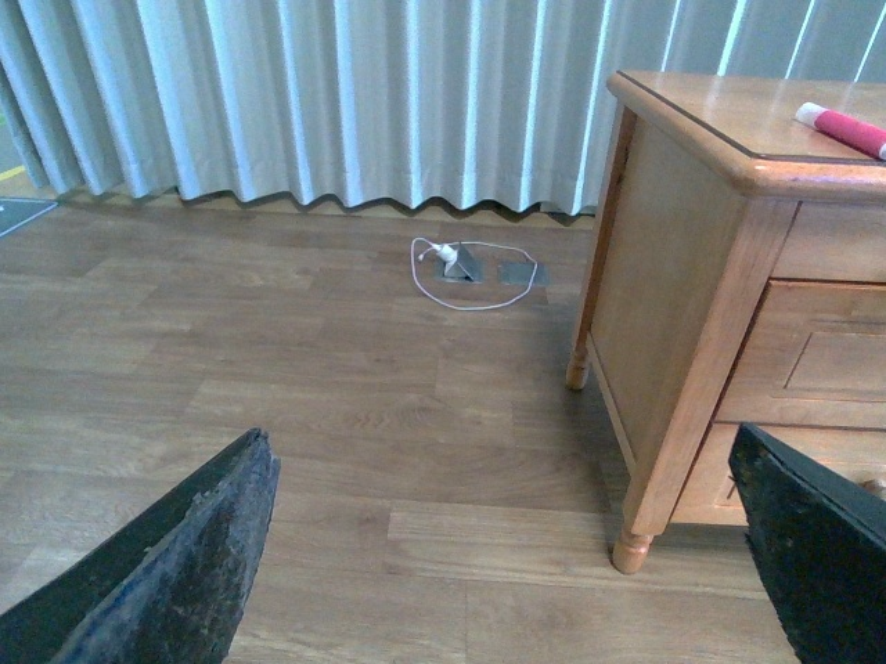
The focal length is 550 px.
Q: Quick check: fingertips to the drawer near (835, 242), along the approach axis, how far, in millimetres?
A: 314mm more.
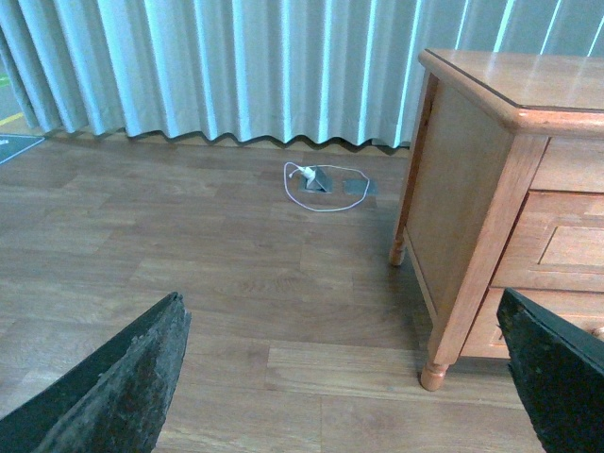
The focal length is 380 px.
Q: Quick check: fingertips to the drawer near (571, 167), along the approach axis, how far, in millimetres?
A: 316mm more.
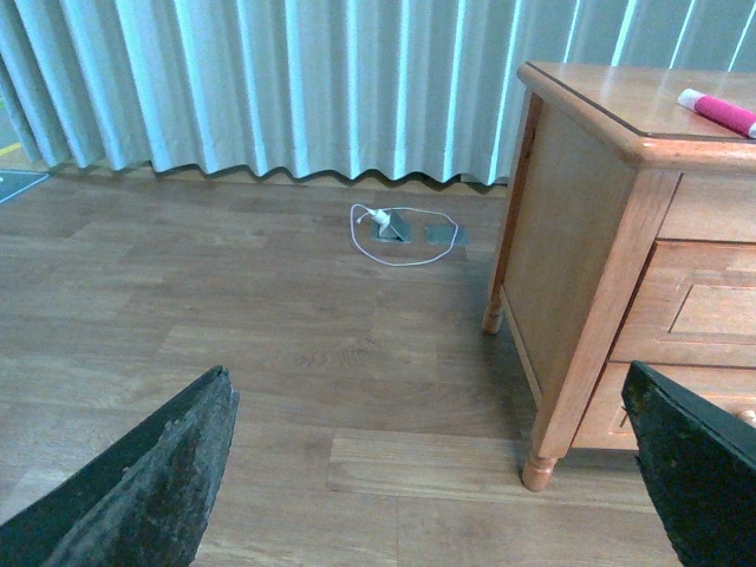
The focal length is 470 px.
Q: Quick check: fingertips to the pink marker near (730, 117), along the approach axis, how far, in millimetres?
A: 340mm more.
